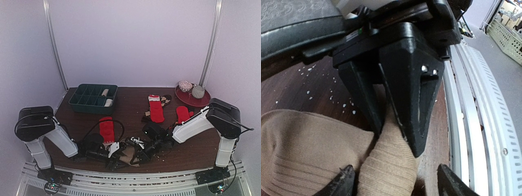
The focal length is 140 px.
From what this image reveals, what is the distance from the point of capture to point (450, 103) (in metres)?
0.175

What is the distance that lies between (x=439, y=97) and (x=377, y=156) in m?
0.116

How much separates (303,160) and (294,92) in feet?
0.273

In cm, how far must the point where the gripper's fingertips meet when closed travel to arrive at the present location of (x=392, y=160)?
1.6

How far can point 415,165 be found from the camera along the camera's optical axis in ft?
0.298

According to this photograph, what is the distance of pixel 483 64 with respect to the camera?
10.55 inches

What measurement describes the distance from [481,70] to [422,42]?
0.789 feet

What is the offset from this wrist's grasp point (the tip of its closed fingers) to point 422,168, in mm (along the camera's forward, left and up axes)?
(21, -24, -8)

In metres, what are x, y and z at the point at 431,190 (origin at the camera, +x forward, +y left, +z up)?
(0.103, -0.033, -0.079)

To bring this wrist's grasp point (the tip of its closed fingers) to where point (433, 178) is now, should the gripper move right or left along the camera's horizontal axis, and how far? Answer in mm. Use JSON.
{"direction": "right", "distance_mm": 34}

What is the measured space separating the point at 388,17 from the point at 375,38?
0.050 feet

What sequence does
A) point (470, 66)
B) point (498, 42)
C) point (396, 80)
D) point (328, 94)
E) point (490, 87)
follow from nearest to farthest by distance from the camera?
point (396, 80), point (328, 94), point (490, 87), point (470, 66), point (498, 42)

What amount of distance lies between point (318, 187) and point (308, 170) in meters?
0.016

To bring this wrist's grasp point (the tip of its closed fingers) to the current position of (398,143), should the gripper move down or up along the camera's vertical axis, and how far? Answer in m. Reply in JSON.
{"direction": "up", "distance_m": 0.024}

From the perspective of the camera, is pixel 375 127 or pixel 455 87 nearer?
pixel 375 127

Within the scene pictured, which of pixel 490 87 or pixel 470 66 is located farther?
pixel 470 66

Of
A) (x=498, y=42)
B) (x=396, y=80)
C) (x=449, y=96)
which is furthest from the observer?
(x=498, y=42)

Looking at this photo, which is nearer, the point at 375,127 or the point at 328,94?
the point at 375,127

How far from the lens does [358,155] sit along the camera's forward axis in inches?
4.08

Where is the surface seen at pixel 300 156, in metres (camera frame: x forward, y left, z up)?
(0.087, 0.077, -0.044)

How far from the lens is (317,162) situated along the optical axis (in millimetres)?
90

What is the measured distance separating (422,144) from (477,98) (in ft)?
0.481

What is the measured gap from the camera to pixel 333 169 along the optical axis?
92mm

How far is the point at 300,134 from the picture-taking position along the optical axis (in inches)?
3.78

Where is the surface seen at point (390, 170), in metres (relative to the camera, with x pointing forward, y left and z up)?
(0.083, 0.003, -0.045)

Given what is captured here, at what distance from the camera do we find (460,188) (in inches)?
2.33

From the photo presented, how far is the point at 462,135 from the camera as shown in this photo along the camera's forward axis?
0.146 metres
